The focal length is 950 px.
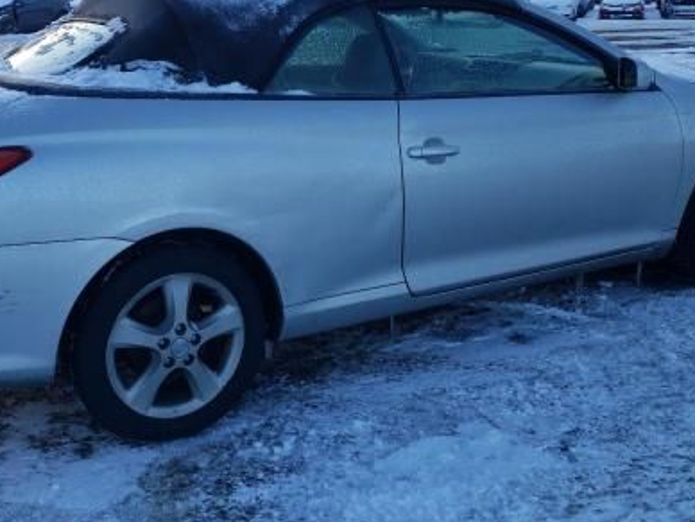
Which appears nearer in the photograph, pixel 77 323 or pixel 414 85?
pixel 77 323

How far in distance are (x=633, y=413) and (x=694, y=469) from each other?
1.24 ft

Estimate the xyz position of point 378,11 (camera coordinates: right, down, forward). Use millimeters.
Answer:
(120, -951, 3590)

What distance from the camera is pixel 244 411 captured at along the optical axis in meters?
3.40

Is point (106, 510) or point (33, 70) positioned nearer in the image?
point (106, 510)

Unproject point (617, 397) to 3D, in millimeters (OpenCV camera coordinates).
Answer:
(962, 484, 3527)

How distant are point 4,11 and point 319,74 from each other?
23588 millimetres

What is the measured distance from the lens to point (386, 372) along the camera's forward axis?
12.3ft

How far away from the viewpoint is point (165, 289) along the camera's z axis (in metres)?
3.01

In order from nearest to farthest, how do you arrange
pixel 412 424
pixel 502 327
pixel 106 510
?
pixel 106 510 < pixel 412 424 < pixel 502 327

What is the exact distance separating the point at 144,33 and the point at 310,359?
1462 mm

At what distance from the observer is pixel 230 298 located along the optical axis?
315 cm

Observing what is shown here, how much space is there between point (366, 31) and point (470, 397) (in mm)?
1403

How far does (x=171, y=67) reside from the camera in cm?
320

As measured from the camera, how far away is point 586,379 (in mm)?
3666

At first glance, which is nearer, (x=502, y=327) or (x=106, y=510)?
(x=106, y=510)

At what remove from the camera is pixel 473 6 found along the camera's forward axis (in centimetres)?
388

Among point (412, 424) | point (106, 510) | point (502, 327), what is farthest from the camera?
point (502, 327)

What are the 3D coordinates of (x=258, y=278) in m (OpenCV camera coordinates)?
(-0.31, 0.06, 3.28)

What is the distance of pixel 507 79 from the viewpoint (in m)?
3.90

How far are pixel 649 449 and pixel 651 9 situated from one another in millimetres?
40892

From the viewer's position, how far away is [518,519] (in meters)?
2.76

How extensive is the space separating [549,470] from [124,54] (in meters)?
1.97
